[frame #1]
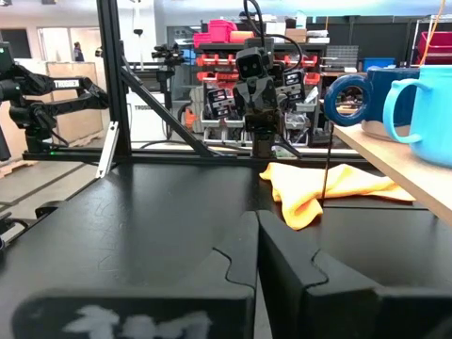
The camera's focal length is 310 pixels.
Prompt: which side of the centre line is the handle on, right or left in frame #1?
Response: right

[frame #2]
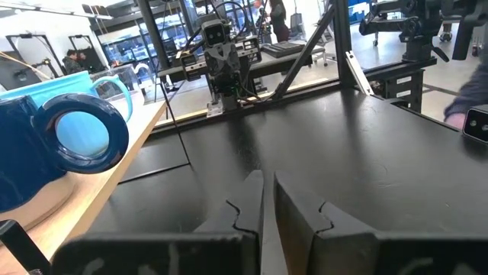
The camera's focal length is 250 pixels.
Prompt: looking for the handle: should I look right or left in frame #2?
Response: left

